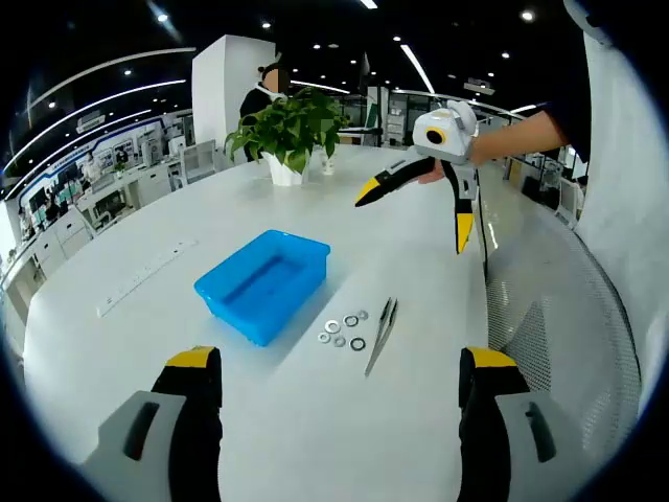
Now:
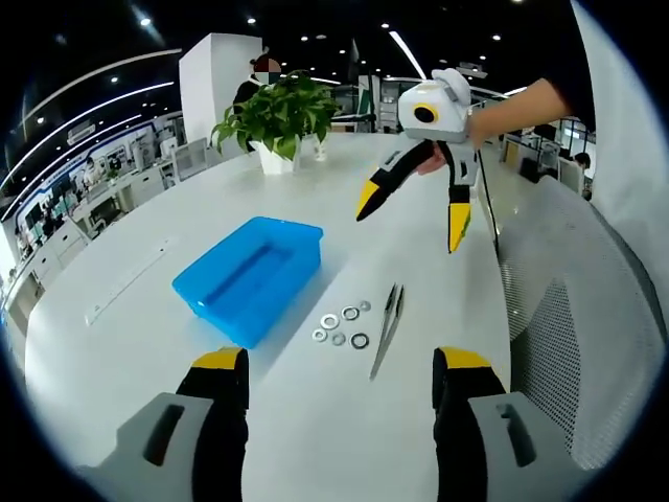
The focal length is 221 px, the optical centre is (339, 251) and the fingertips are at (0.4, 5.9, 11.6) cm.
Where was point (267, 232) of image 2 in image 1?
[279, 245]
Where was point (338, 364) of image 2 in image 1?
[338, 363]
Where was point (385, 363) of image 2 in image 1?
[378, 364]
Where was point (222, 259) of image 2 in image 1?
[239, 267]
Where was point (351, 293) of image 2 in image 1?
[352, 303]
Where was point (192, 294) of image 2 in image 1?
[213, 295]
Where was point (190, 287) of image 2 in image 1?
[211, 289]
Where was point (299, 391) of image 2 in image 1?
[304, 384]
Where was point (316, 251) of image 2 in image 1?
[322, 265]
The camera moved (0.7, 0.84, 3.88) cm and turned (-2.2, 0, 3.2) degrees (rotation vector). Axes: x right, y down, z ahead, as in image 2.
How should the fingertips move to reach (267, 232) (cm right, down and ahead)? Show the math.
In image 1: (279, 245)
Lens distortion: too large to triangulate
Depth by eye ≈ 31.9 cm
Right of the camera ≈ -10.8 cm
Down from the camera ≈ -2.9 cm
Offset = (right, down, depth) - fingertips = (-10.8, -2.9, 31.9) - (0.4, 5.9, 11.6) = (-11.2, -8.8, 20.3) cm
Between the fingers? no
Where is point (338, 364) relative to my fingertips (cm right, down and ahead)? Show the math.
In image 1: (338, 363)
Lens distortion: too large to triangulate
Depth by eye ≈ 18.4 cm
Right of the camera ≈ -0.1 cm
Down from the camera ≈ 10.3 cm
Offset = (right, down, depth) - fingertips = (-0.1, 10.3, 18.4) - (0.4, 5.9, 11.6) = (-0.5, 4.4, 6.8) cm
Between the fingers? no
